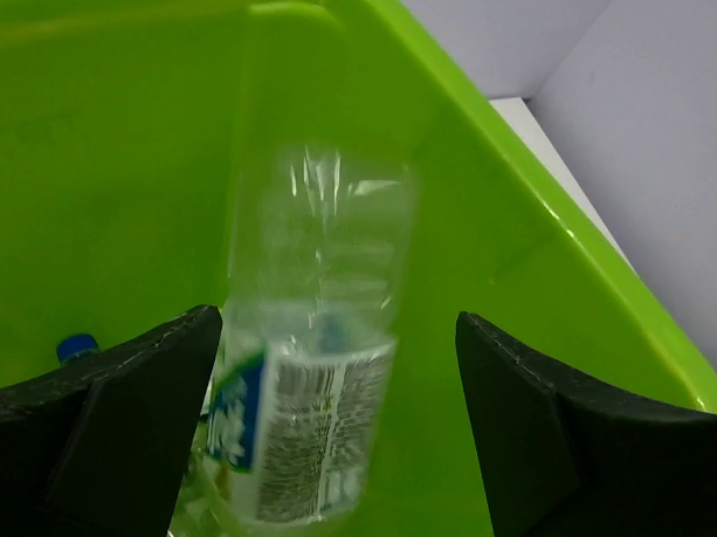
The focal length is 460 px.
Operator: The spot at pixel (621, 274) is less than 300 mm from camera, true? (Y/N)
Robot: Y
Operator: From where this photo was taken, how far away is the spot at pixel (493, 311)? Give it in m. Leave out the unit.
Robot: 0.226
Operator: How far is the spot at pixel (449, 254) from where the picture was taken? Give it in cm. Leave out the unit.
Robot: 23.5
